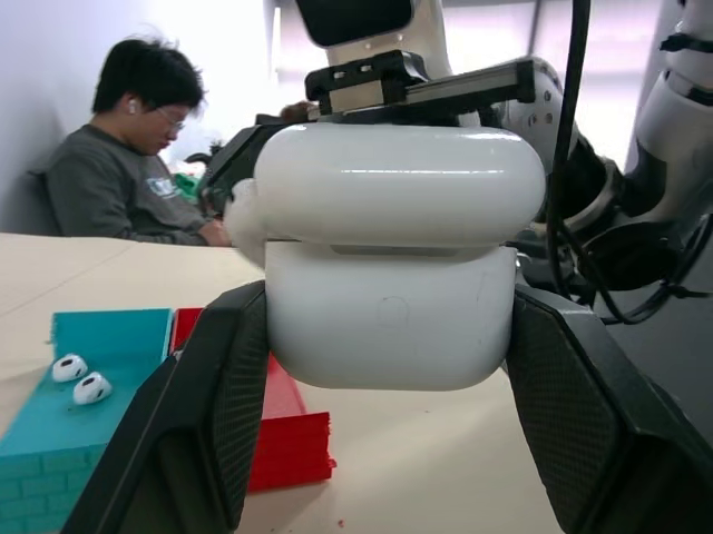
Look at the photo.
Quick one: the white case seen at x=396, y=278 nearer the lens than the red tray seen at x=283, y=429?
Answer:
yes
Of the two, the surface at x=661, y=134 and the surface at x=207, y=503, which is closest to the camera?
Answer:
the surface at x=207, y=503
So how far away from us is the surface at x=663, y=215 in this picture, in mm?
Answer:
272 millimeters
